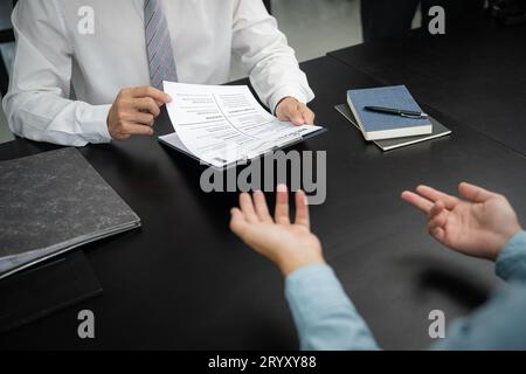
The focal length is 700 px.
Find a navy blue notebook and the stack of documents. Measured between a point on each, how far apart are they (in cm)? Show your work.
Navy blue notebook: pixel (383, 119), depth ≈ 144.1 cm
Stack of documents: pixel (226, 124), depth ≈ 143.3 cm
Offset across the image ≈ 32.4 cm
Depth offset = 144.1 − 143.3 = 0.8 cm
Distance = √(offset across the image² + depth offset²) = √(32.4² + 0.8²) = 32.4 cm
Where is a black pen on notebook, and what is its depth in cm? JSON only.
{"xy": [396, 111], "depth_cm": 145.2}
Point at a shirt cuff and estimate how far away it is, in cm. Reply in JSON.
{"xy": [313, 292], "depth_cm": 101.6}
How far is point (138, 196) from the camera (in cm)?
130.5
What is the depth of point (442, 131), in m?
1.43
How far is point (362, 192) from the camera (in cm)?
127.9
